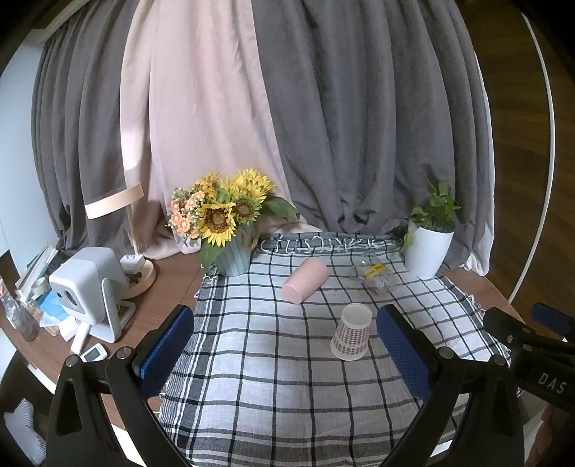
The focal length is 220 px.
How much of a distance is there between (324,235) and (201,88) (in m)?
0.594

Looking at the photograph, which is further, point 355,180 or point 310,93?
point 355,180

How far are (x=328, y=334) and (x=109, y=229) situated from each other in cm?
86.8

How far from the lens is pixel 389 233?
0.710 m

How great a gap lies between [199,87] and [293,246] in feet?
1.874

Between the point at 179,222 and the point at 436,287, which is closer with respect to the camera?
the point at 179,222

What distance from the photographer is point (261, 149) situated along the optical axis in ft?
1.896

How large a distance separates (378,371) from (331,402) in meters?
0.107

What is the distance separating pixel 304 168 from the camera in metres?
0.616

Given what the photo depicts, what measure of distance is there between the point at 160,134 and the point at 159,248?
0.407 metres

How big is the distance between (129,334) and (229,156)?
21.82 inches

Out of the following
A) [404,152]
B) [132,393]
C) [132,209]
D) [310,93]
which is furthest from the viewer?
[132,209]

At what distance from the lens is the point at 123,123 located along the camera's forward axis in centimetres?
47.8

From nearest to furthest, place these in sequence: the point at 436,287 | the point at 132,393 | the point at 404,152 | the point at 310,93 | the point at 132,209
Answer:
the point at 132,393
the point at 310,93
the point at 436,287
the point at 404,152
the point at 132,209

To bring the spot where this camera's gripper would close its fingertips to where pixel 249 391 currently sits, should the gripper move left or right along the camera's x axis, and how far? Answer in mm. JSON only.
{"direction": "left", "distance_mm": 58}

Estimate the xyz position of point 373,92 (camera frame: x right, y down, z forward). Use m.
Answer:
(0.243, -0.412, 0.464)

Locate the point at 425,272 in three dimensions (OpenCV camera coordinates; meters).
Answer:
(0.409, 0.085, 0.547)

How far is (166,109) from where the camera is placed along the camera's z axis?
47.5 cm

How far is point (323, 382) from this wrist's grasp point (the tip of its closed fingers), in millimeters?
285

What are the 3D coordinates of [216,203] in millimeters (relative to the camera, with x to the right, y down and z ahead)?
(-141, -82, 437)

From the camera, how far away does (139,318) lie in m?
0.451

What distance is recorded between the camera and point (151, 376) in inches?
2.40

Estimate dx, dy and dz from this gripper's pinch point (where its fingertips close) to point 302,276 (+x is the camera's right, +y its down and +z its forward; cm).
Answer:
(4.0, 4.0, 37.3)

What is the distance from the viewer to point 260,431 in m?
0.241

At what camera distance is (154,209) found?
687 mm

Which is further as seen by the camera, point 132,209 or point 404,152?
point 132,209

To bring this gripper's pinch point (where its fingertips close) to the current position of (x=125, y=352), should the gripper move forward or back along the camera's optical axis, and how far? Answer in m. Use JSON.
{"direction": "back", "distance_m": 0.067}
